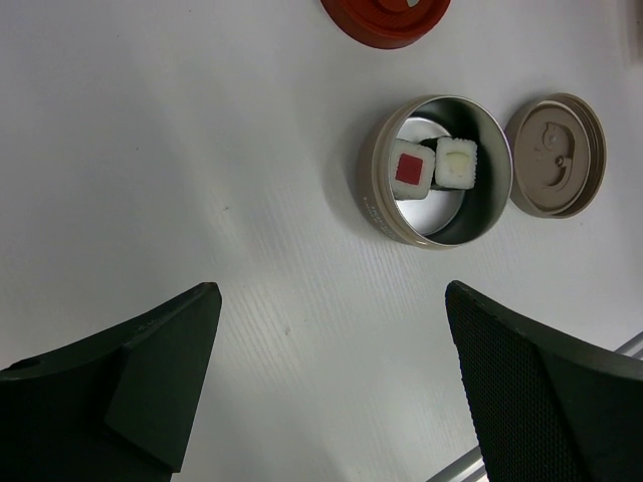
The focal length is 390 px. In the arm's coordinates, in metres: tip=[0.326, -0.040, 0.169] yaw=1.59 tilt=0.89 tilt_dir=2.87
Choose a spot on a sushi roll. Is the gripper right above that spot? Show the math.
Sushi roll: pixel (412, 165)
Spot straight below the gripper: (265, 261)
Error right in the image: about 0.107 m
Error up in the image: about 0.072 m
Image right, in the arm's axes = (cos(yaw), sin(yaw)) = (cos(1.59), sin(1.59)) = (-0.019, 1.000)
Image up, in the arm's axes = (-sin(yaw), cos(yaw)) = (-1.000, -0.019)
Move = error right * image right + error up * image up = 0.107 * (-0.019, 1.000) + 0.072 * (-1.000, -0.019) = (-0.074, 0.106) m
New position = tip + move = (0.326, -0.040) + (-0.074, 0.106) = (0.252, 0.066) m
Length of the move = sqrt((-0.074)^2 + 0.106^2) = 0.129 m
Lined up (within 0.02 m)? 0.129 >= 0.02, so no
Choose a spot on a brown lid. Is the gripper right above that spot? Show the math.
Brown lid: pixel (555, 135)
Spot straight below the gripper: (265, 261)
Error right in the image: about 0.280 m
Error up in the image: about 0.114 m
Image right, in the arm's axes = (cos(yaw), sin(yaw)) = (cos(1.59), sin(1.59)) = (-0.019, 1.000)
Image up, in the arm's axes = (-sin(yaw), cos(yaw)) = (-1.000, -0.019)
Move = error right * image right + error up * image up = 0.280 * (-0.019, 1.000) + 0.114 * (-1.000, -0.019) = (-0.119, 0.278) m
New position = tip + move = (0.326, -0.040) + (-0.119, 0.278) = (0.207, 0.238) m
Length of the move = sqrt((-0.119)^2 + 0.278^2) = 0.302 m
Lined up (within 0.02 m)? 0.302 >= 0.02, so no
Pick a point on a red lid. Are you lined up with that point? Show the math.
Red lid: pixel (383, 24)
Spot straight below the gripper: (265, 261)
Error right in the image: about 0.089 m
Error up in the image: about 0.180 m
Image right, in the arm's axes = (cos(yaw), sin(yaw)) = (cos(1.59), sin(1.59)) = (-0.019, 1.000)
Image up, in the arm's axes = (-sin(yaw), cos(yaw)) = (-1.000, -0.019)
Move = error right * image right + error up * image up = 0.089 * (-0.019, 1.000) + 0.180 * (-1.000, -0.019) = (-0.182, 0.086) m
New position = tip + move = (0.326, -0.040) + (-0.182, 0.086) = (0.144, 0.046) m
Length of the move = sqrt((-0.182)^2 + 0.086^2) = 0.201 m
Lined up (within 0.02 m)? 0.201 >= 0.02, so no
